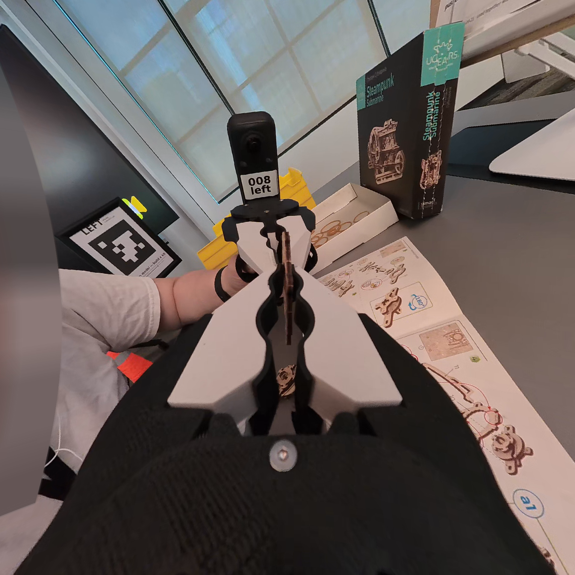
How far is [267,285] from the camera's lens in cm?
11.3

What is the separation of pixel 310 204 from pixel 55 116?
1.46 meters

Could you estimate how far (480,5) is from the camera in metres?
0.21

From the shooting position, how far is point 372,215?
0.33 metres

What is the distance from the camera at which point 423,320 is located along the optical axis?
20.2 cm

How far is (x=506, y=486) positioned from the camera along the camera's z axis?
0.382 feet

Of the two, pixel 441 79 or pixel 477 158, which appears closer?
pixel 441 79

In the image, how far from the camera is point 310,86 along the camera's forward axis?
2.48m

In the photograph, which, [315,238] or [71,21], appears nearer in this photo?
[315,238]

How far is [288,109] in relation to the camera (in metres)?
2.55

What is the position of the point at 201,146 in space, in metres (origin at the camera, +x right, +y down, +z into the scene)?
(-0.941, -1.548, 2.645)

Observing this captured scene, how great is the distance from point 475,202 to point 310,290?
28.4cm

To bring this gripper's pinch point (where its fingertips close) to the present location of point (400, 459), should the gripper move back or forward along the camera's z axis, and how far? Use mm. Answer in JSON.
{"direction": "back", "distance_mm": 104}

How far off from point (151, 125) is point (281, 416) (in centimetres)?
319.1

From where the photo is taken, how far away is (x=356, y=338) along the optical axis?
0.08 m

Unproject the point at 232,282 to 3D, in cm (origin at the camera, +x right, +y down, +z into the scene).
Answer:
(-7.6, -0.7, 33.0)

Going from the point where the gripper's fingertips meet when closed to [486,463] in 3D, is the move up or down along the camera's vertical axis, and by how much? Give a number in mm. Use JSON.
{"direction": "down", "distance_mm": 51}

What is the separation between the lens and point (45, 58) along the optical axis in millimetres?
1916

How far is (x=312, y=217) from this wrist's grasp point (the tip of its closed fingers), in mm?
95

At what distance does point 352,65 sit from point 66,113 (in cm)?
254.3

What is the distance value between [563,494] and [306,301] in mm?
142

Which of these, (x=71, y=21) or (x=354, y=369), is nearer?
(x=354, y=369)

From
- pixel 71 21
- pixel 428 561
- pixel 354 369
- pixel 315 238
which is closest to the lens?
pixel 428 561

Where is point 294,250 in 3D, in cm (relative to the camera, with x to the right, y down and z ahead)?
(0.5, -2.7, 17.9)

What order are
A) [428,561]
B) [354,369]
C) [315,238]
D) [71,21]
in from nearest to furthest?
[428,561] < [354,369] < [315,238] < [71,21]

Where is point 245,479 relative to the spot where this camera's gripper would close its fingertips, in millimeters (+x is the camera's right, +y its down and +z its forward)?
(-6, 50, -107)
